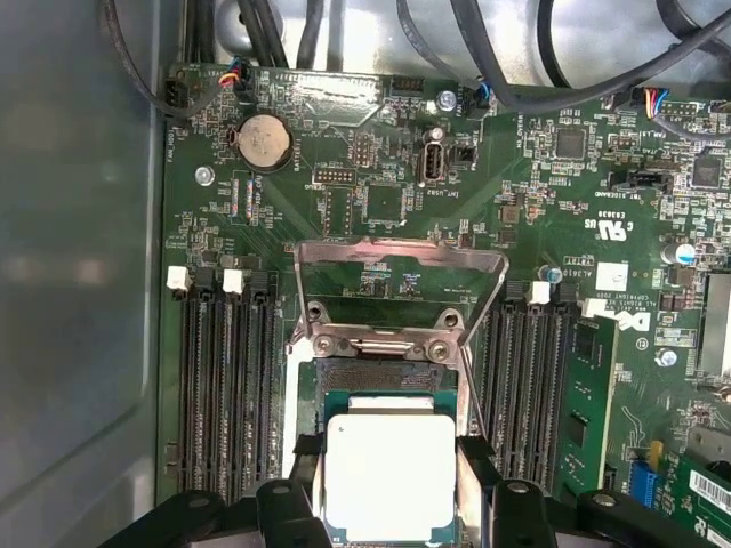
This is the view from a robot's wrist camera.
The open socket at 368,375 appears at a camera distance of 6.9 inches.
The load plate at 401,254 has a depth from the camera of 7.1 inches.
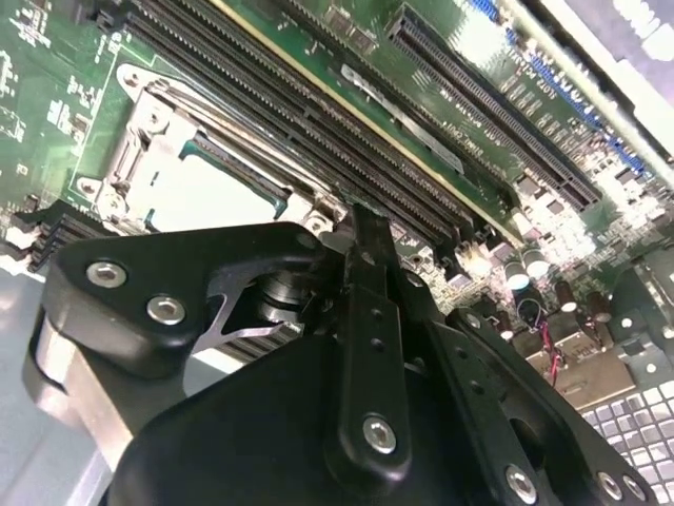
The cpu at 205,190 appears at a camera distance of 6.2 inches.
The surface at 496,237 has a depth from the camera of 5.8 inches.
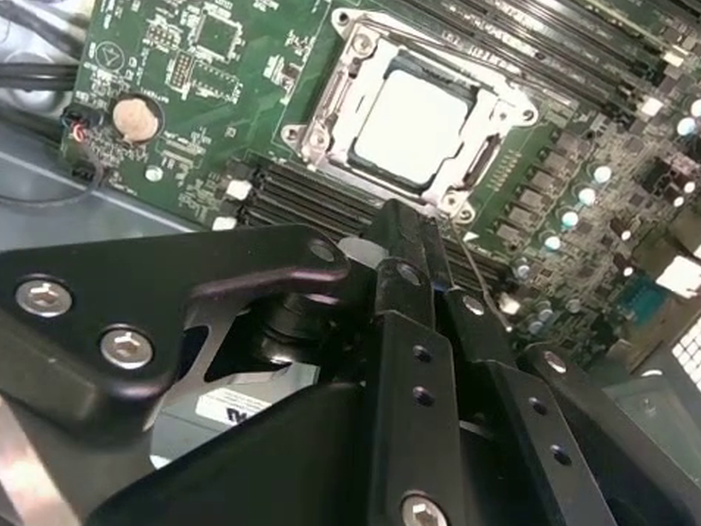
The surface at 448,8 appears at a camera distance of 9.6 inches.
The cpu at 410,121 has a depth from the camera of 10.3 inches.
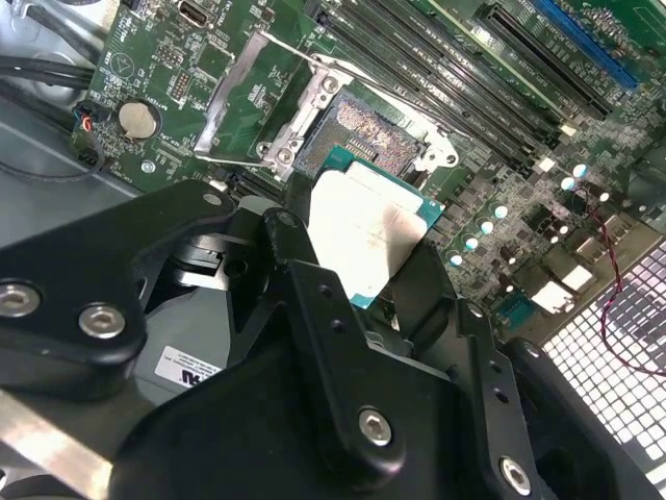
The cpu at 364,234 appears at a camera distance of 5.7 inches.
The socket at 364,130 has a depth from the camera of 9.1 inches.
